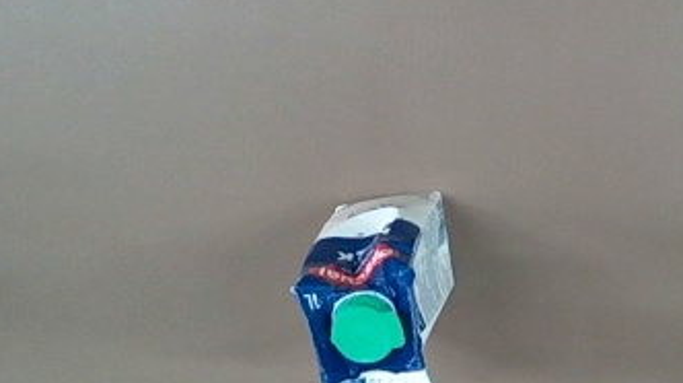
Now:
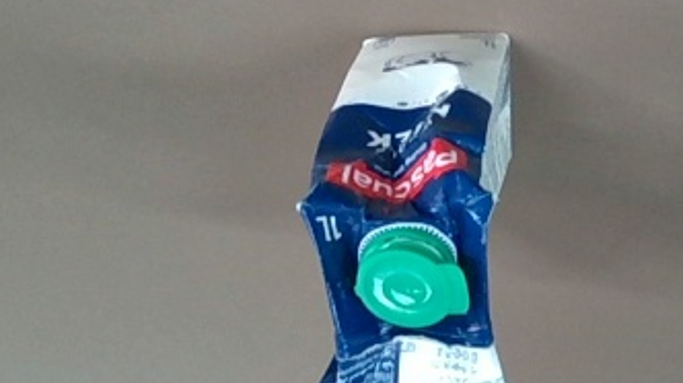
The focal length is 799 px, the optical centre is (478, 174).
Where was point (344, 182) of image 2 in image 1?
[321, 275]
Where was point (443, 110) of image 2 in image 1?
[385, 231]
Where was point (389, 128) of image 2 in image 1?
[352, 249]
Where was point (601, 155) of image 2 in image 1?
[520, 275]
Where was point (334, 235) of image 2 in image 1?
[316, 306]
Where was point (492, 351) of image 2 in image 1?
[425, 374]
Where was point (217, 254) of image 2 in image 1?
out of view
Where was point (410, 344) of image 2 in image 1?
[371, 379]
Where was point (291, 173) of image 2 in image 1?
[287, 316]
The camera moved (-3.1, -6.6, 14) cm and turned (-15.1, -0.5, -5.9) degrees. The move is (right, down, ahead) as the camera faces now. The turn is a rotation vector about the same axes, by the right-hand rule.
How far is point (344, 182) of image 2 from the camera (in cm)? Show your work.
In image 1: (321, 275)
Lens distortion: small
With the camera's turn undone = (321, 275) rotated by (15.1, 0.5, 5.9) degrees = (329, 47)
Disparity in y = 47 − 182 = -135 px
Pixels from centre = 47 − 174 = -127 px
Depth = (focal length × move down − pixels from centre × move ahead) / disparity = (799 × (-6.6) − (-127) × 14) / (-135) = (-5273.4 − (-1778)) / (-135) = -3495.4 / (-135) = 25.9 cm
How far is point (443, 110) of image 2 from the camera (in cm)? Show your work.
In image 1: (385, 231)
Lens distortion: small
With the camera's turn undone = (385, 231) rotated by (15.1, 0.5, 5.9) degrees = (396, 9)
Disparity in y = 9 − 110 = -101 px
Pixels from centre = 9 − 174 = -165 px
Depth = (focal length × move down − pixels from centre × move ahead) / disparity = (799 × (-6.6) − (-165) × 14) / (-101) = (-5273.4 − (-2310)) / (-101) = -2963.4 / (-101) = 29.3 cm
